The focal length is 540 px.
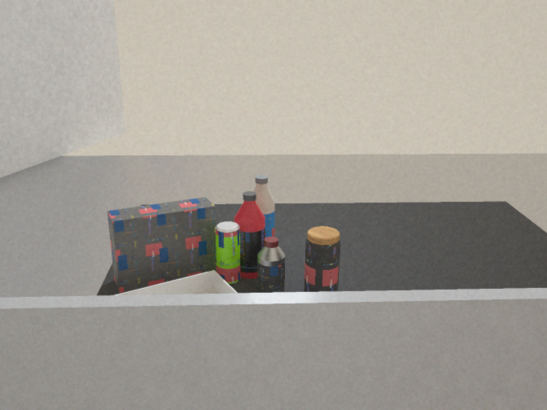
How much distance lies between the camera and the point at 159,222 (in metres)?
1.147

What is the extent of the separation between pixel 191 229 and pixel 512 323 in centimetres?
78.1

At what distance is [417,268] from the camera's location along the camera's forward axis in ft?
4.225

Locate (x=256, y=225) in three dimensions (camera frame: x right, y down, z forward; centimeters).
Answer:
(-3.7, 4.6, 118.8)

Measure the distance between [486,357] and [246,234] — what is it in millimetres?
715

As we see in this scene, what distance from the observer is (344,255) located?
1349mm

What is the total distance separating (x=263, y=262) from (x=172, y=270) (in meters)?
0.213

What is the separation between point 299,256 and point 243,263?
0.179 m

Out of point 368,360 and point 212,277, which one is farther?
point 212,277

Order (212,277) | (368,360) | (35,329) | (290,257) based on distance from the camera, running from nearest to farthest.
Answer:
(35,329), (368,360), (212,277), (290,257)

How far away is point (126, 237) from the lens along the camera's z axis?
1.126 meters

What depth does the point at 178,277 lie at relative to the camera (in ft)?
3.969

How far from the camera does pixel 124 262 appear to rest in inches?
44.98

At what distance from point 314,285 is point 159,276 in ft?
1.125

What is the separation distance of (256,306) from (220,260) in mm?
691

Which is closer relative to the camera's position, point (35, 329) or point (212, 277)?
point (35, 329)

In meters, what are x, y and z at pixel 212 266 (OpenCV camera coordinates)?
(-0.139, 0.141, 1.238)

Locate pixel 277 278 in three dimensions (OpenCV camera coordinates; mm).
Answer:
(9, 157, 1147)

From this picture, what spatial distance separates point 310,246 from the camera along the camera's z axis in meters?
1.093

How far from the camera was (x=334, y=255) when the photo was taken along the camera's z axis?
1.093m

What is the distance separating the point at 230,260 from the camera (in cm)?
117.7

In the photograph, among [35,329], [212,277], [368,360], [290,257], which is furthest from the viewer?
[290,257]

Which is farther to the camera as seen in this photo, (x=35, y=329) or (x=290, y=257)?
(x=290, y=257)
